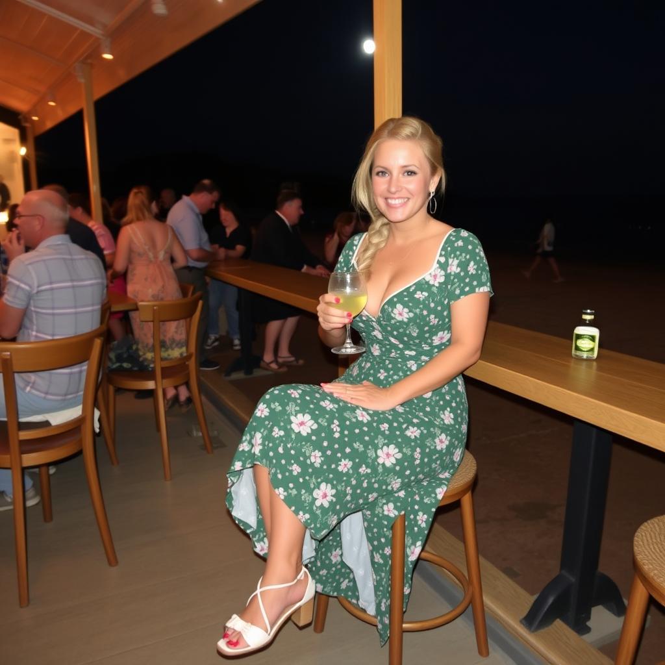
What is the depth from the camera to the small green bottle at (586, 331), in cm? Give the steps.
Opposite edges: (588, 309), (584, 359)
Real size across the line of sight: about 15.6 cm
Size in pixels = sqrt((588 - 584)^2 + (359 - 309)^2) = 50 px
Focal length: about 590 px
Distance = focal length * real size / size in pixels = 590 * 15.6 / 50 = 184.1 cm
